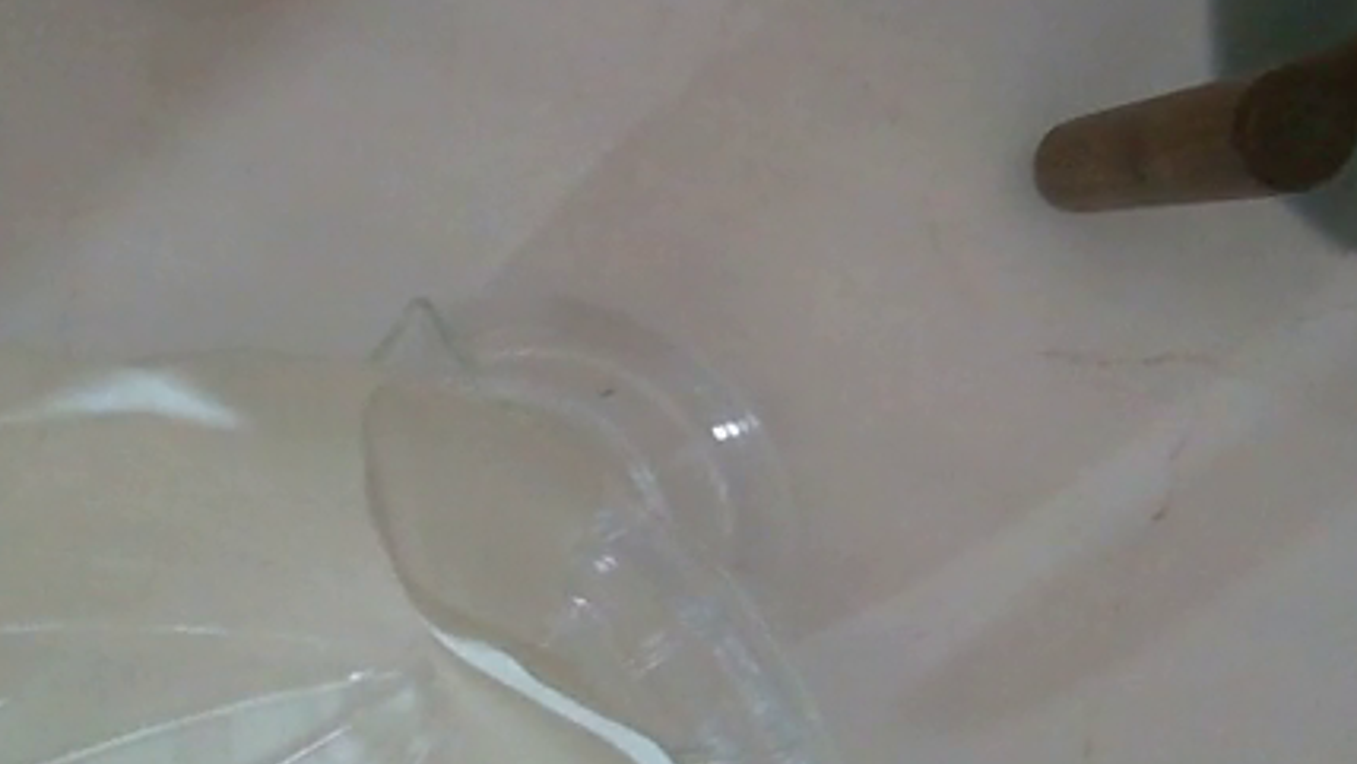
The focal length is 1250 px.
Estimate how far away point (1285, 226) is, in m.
0.27
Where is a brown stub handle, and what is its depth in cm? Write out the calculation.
Pixel: (1263, 134)
Opposite edges: (1230, 82), (1265, 194)
Size in pixels = sqrt((1265 - 1230)^2 + (194 - 82)^2) = 117 px
Real size: about 1.8 cm
Depth = focal length * real size / size in pixels = 1250 * 1.8 / 117 = 19.2 cm
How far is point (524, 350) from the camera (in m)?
0.28
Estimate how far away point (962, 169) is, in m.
0.28
